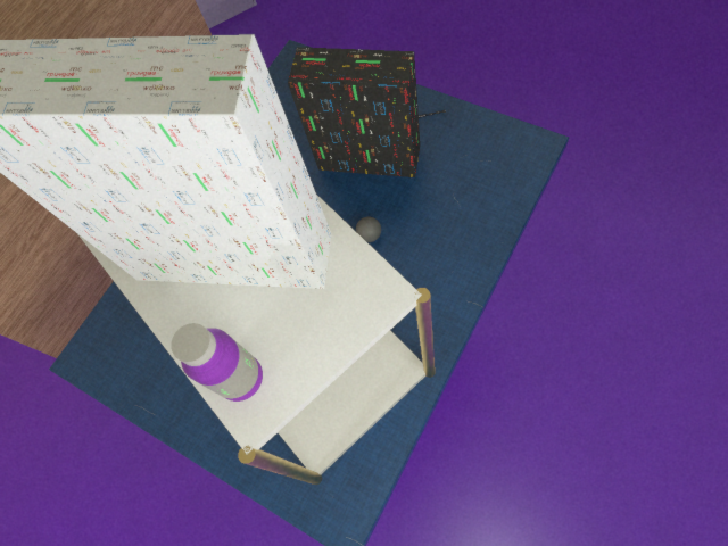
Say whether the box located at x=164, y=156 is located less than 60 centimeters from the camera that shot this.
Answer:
Yep.
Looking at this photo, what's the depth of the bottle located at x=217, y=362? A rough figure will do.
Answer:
45 centimeters.
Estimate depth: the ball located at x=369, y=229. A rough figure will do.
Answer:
89 centimeters.
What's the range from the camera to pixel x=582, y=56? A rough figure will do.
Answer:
193 centimeters.
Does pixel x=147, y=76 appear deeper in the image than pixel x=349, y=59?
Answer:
Nope.
